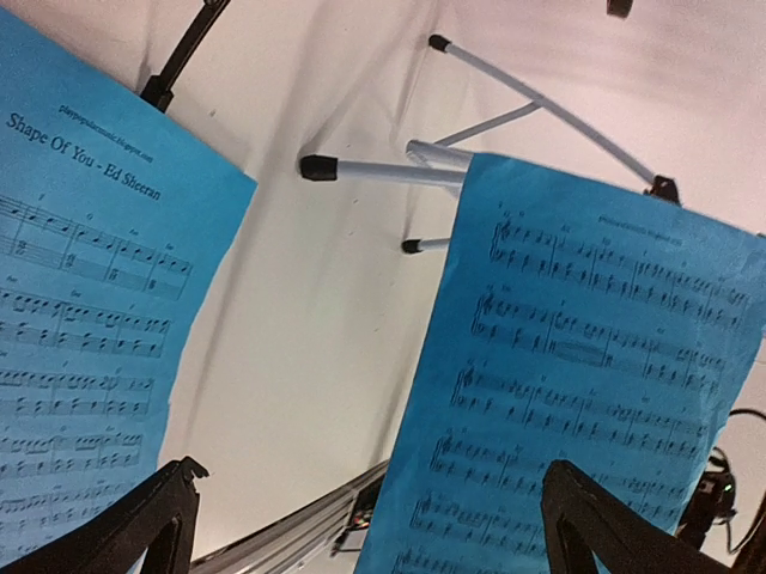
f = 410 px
From where this photo was taken, how far away is the flat page located at (x=72, y=336)?
a. 16 cm b. 9 cm
a

The held page located at (x=575, y=359): nearer than 27 cm to the end effector's fingertips?
a. No b. Yes
b

How far does the flat page located at (x=72, y=336) sit to either side of the jaws?
a. 14 cm to the left b. 14 cm to the right
a

